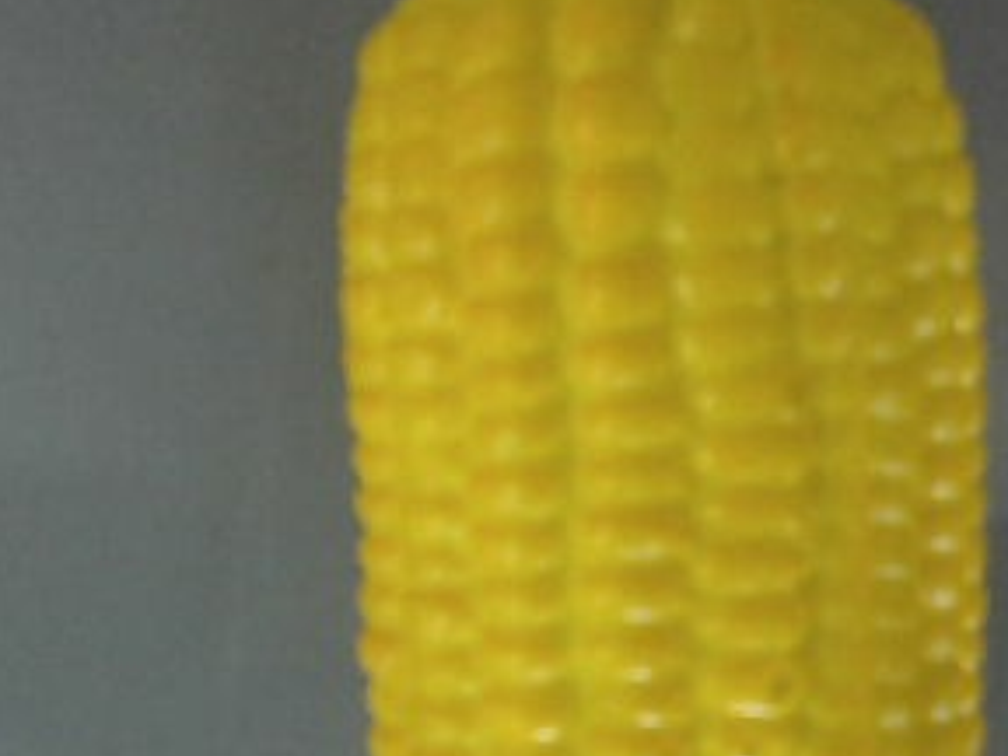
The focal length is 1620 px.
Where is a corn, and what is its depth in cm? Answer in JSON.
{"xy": [666, 299], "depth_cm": 10.7}
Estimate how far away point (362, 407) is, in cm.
11.7
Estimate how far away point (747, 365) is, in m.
0.107
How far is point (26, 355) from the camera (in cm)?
18.1
